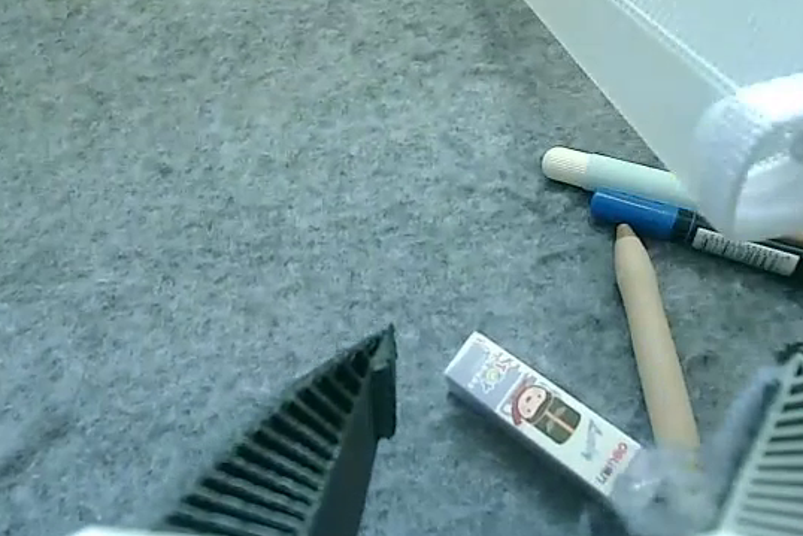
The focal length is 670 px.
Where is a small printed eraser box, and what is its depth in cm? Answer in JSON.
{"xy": [541, 414], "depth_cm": 17.4}
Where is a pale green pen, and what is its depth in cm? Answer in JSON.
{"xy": [608, 170], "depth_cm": 21.7}
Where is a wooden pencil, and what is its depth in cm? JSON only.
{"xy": [655, 338], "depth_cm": 18.8}
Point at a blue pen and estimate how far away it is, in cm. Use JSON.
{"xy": [652, 218], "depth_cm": 20.7}
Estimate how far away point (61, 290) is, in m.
0.23
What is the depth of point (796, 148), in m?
0.11
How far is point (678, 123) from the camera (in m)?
0.13
